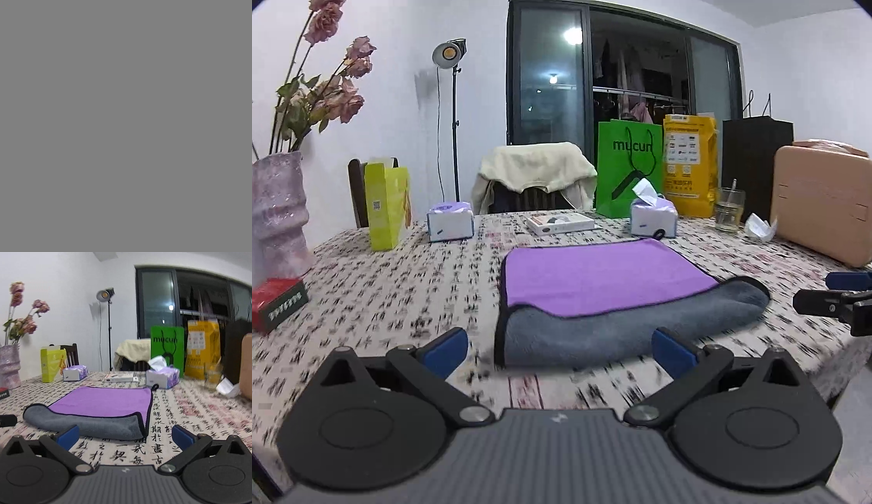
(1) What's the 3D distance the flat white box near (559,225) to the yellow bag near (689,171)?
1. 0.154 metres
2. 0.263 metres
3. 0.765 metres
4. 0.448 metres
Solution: 4
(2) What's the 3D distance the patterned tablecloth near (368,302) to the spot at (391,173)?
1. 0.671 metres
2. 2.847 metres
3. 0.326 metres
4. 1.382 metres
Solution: 3
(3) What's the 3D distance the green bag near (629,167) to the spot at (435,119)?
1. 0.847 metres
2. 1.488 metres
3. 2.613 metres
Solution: 2
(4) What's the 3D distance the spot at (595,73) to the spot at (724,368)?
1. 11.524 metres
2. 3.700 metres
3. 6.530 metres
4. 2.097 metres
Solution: 2
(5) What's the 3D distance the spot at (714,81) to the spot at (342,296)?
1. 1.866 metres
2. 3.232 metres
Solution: 2
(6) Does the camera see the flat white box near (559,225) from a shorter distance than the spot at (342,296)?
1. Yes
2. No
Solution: 2
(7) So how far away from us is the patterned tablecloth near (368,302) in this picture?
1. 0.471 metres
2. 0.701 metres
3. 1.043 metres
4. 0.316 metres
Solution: 4
